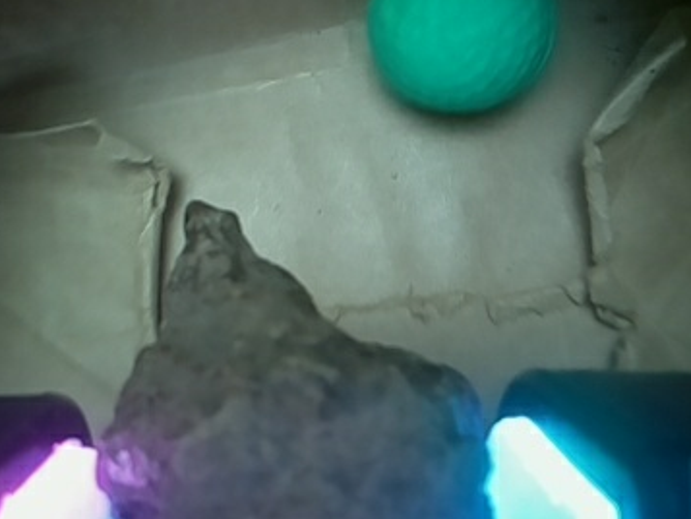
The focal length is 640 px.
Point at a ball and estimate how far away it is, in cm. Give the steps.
Position in the image: (463, 2)
Endpoints: (368, 18), (554, 18)
Apparent size = 554 − 368 = 186 px
Actual size ≈ 4.2 cm
Depth = focal length × actual size ÷ apparent size = 640 × 4.2 ÷ 186 = 14.5 cm
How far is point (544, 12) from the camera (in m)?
0.141
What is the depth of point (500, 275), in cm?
15.5
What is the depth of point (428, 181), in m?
0.159
